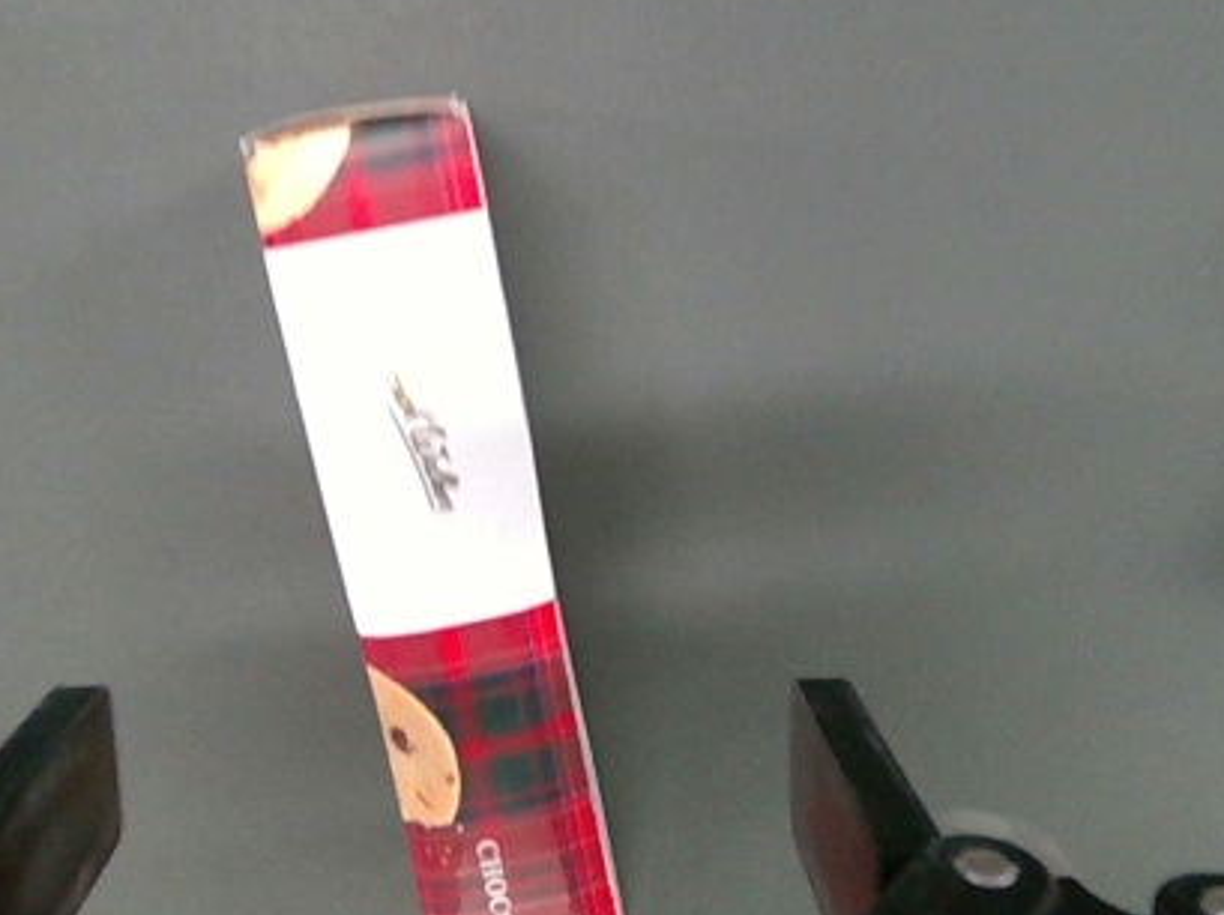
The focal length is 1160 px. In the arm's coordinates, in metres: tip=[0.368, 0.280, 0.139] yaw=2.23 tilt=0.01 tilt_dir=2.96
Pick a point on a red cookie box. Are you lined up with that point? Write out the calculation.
Red cookie box: at (444, 572)
Going straight down, the gripper lands at: (459, 546)
Offset right in the picture ≈ -0.003 m
Offset up in the picture ≈ -0.005 m
Picture right, in the arm's axes = (cos(yaw), sin(yaw)) = (cos(2.23), sin(2.23)) = (-0.612, 0.790)
Picture up, in the arm's axes = (-sin(yaw), cos(yaw)) = (-0.790, -0.612)
Move = offset right × picture right + offset up × picture up = -0.003 × (-0.612, 0.790) + (-0.005) × (-0.790, -0.612) = (0.006, 0.001) m
Target = tip + move = (0.368, 0.280) + (0.006, 0.001) = (0.374, 0.281) m
Distance to move = √(0.006² + 0.001²) = 0.006 m
Lined up (within 0.02 m)? 0.006 < 0.02, so yes
